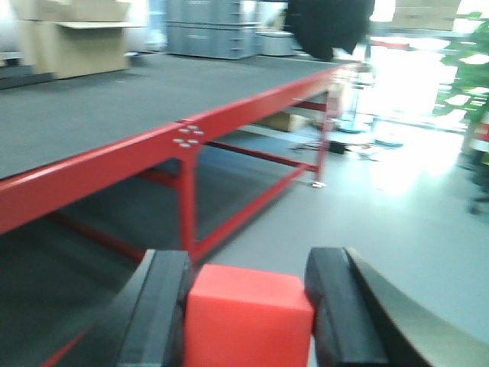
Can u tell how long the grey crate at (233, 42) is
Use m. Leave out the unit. 0.53
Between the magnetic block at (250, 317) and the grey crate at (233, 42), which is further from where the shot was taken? grey crate
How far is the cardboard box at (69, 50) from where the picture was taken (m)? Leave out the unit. 1.50
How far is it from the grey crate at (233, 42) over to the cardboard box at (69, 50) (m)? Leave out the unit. 0.94
